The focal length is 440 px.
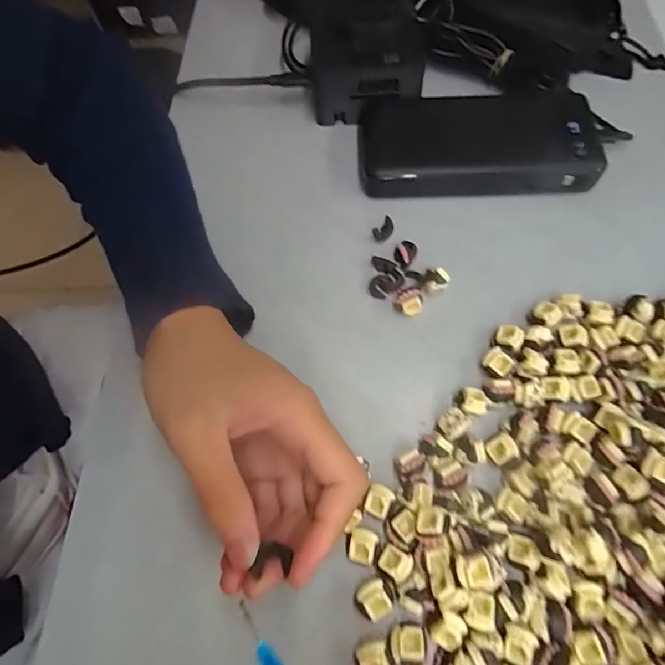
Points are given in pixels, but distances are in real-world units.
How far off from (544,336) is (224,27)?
1.308 ft

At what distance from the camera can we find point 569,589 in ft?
0.636

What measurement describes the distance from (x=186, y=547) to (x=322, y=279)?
16.7cm

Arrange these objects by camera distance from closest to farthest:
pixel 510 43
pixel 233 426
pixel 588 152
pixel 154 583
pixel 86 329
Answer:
1. pixel 233 426
2. pixel 154 583
3. pixel 588 152
4. pixel 510 43
5. pixel 86 329

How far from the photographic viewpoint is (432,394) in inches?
9.66

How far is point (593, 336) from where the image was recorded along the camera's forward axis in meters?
0.240

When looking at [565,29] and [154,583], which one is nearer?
[154,583]

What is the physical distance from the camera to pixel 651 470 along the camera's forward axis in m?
0.203

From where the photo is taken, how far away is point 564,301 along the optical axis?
0.810ft

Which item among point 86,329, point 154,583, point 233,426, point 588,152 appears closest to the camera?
point 233,426

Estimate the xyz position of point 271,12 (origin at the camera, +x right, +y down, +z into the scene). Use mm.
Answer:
(-54, -290, 397)

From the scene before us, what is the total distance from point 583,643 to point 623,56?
401mm

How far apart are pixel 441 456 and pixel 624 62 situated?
1.137ft

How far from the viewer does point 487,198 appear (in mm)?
294

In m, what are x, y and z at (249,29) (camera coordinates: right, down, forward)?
(-0.075, -0.278, 0.403)

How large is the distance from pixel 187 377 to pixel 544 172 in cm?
25.1

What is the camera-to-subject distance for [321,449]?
180mm

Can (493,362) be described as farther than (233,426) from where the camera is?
Yes

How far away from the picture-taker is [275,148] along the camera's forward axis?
33.2 centimetres

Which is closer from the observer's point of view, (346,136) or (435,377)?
(435,377)

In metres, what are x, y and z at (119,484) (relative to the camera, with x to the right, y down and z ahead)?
(-0.111, 0.079, 0.238)

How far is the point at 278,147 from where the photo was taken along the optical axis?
1.090 feet

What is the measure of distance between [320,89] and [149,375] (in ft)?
0.782
